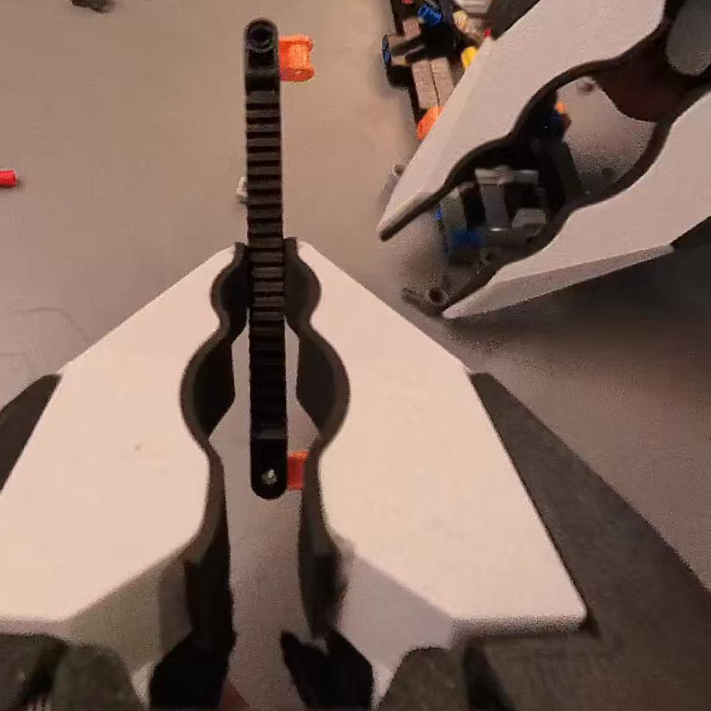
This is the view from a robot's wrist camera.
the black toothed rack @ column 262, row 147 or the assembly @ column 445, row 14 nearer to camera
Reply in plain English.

For the black toothed rack @ column 262, row 147 versus the assembly @ column 445, row 14, closer to the camera is the black toothed rack.

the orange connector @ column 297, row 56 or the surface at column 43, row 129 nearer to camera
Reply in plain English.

For the orange connector @ column 297, row 56 versus the surface at column 43, row 129, closer to the camera is the orange connector @ column 297, row 56.

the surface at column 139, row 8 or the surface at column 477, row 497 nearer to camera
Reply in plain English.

For the surface at column 139, row 8 versus the surface at column 477, row 497, closer to the camera is the surface at column 477, row 497.

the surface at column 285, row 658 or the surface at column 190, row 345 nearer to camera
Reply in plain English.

For the surface at column 285, row 658 versus the surface at column 190, row 345, closer to the camera is the surface at column 190, row 345.

